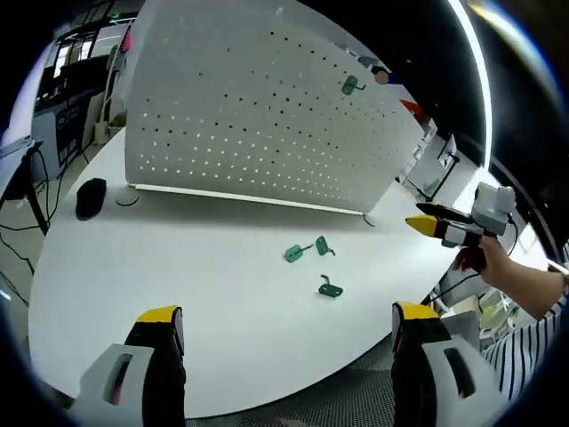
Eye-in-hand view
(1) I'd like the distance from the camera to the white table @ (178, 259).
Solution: 24.1 cm, roughly.
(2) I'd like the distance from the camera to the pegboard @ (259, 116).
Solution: 29.1 cm, roughly.
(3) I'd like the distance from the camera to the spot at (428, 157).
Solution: 370.1 cm, roughly.
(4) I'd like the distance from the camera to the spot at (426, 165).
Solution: 374.6 cm, roughly.
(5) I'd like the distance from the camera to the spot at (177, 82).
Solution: 19.5 cm, roughly.
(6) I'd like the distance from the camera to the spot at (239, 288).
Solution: 25.3 cm, roughly.
